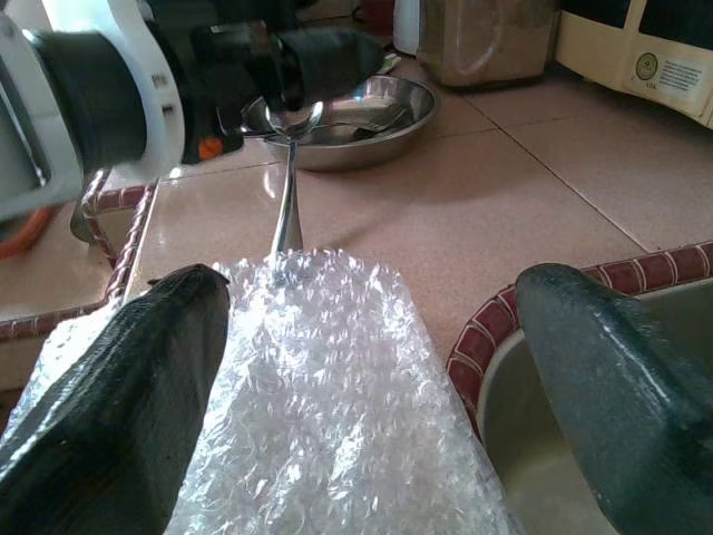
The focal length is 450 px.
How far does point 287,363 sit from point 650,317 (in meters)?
0.116

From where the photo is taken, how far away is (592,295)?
7.6 centimetres

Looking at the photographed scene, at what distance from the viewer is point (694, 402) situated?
0.179 ft

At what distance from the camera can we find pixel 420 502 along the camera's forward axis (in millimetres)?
119

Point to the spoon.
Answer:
(287, 190)

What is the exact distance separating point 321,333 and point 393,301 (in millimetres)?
36

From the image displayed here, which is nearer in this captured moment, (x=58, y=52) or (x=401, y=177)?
(x=58, y=52)

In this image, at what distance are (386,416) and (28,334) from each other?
16.83 inches

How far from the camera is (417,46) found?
53.6 centimetres

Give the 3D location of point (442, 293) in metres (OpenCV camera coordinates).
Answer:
(0.047, 0.018, 0.232)

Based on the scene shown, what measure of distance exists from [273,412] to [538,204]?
22.1cm

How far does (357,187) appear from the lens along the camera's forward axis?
0.323 metres

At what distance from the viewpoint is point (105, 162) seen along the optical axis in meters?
0.157

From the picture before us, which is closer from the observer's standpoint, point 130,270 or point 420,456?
point 420,456

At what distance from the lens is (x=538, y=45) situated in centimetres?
41.2

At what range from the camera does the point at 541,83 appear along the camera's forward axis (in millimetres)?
443

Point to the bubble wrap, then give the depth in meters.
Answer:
(324, 390), 0.146 meters

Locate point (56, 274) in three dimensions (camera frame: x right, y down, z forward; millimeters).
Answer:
(-319, 17, 470)

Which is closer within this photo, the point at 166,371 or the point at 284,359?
the point at 166,371
